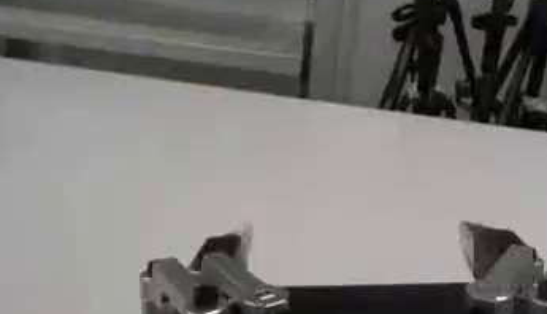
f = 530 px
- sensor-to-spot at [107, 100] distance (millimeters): 618
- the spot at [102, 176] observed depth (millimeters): 456
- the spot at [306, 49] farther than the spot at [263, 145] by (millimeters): 461
